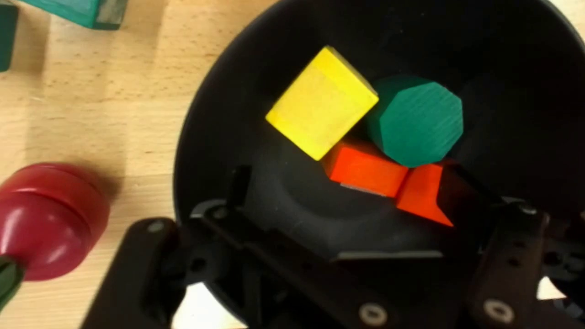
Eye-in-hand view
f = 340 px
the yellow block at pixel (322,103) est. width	4.1 cm
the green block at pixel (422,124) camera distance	15.0 cm
